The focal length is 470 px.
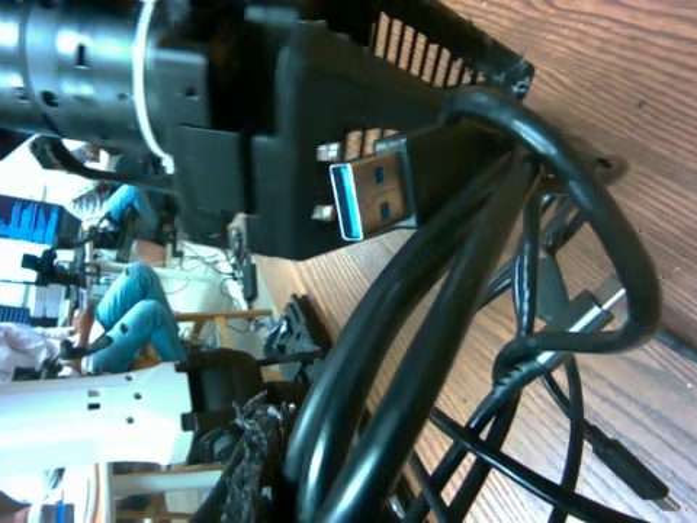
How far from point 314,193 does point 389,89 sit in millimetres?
33

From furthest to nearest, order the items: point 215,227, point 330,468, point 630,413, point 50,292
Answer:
point 50,292 → point 630,413 → point 215,227 → point 330,468

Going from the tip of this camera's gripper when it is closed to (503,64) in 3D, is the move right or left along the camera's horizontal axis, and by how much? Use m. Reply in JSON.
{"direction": "right", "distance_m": 0.063}

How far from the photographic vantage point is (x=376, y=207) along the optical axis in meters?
0.12

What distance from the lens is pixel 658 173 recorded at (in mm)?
278

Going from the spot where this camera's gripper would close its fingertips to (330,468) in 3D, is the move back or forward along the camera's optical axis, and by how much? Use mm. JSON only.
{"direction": "back", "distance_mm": 26}

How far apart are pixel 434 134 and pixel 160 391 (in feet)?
1.01

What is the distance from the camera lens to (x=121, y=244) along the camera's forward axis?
3001 mm

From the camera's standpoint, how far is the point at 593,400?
28.6 centimetres

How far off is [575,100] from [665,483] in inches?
9.10

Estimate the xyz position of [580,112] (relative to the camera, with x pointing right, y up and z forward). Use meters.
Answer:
(0.151, 0.098, 0.320)

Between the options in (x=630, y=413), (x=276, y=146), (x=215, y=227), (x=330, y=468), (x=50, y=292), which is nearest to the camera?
(x=330, y=468)

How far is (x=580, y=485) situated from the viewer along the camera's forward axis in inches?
11.21

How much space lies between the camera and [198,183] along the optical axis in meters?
0.12

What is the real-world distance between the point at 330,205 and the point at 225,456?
289 millimetres

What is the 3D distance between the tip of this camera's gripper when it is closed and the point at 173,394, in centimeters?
29.1

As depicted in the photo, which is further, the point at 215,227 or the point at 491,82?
the point at 491,82

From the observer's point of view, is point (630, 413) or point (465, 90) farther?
point (630, 413)

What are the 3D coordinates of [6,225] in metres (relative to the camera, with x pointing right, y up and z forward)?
(-1.949, 0.203, 2.515)

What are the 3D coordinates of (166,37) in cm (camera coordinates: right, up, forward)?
(-4.2, 5.2, 10.4)

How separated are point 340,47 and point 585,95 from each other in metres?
0.27

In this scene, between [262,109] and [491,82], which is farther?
[491,82]

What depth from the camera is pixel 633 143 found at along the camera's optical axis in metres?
0.29

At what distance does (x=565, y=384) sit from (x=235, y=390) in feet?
0.77

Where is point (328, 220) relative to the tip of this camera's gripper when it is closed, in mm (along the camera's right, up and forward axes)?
(2, 46, 43)

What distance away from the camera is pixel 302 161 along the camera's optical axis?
0.12 metres

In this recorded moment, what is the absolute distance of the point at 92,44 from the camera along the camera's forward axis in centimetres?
13.5
